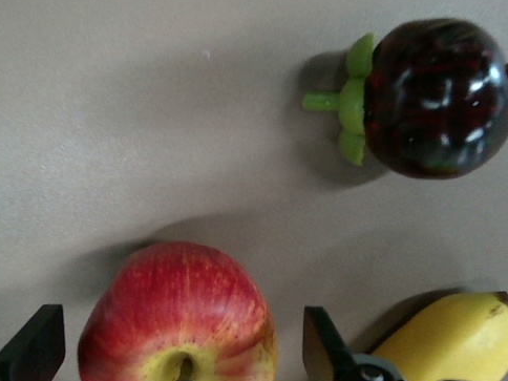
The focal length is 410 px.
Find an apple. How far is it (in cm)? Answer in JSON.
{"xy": [176, 347], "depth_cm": 13.3}
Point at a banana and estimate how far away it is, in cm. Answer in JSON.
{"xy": [465, 337], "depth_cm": 17.5}
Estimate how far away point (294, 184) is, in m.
0.193
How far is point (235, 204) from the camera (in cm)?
19.3
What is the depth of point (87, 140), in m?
0.185
